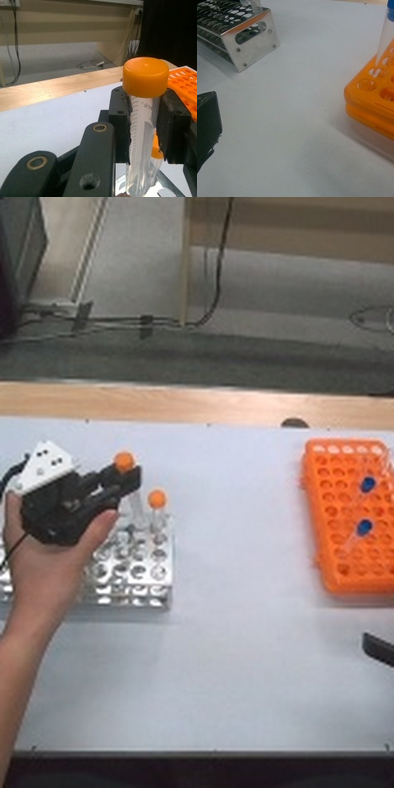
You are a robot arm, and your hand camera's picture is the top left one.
In the actual world, point (61, 101) is how far from the tube at (144, 123)? In centimetres, please.
=> About 28 centimeters
Depth check: is the tube at (144, 123) in front of point (179, 20) from the camera's point of view? Yes or no?
=> Yes
how far away is point (138, 39) from the camera in this shot
In centimetres, please.
=> About 176 centimeters
Is point (53, 158) at less than 14 centimeters from the camera? Yes or no?
=> Yes
